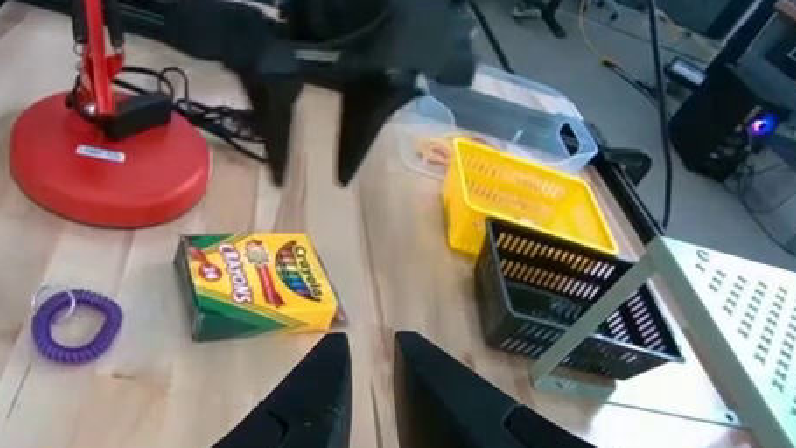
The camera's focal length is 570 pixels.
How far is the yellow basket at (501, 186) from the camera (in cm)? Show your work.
Real size ≈ 15.5 cm
Edge pixels: (443, 196), (593, 196)
Size in the image = 593 − 443 = 150 px
Distance from the camera = focal length × real size / size in the image = 570 × 15.5 / 150 = 58.9 cm
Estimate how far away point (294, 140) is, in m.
0.570
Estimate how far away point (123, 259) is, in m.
0.397
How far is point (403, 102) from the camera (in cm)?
35.2
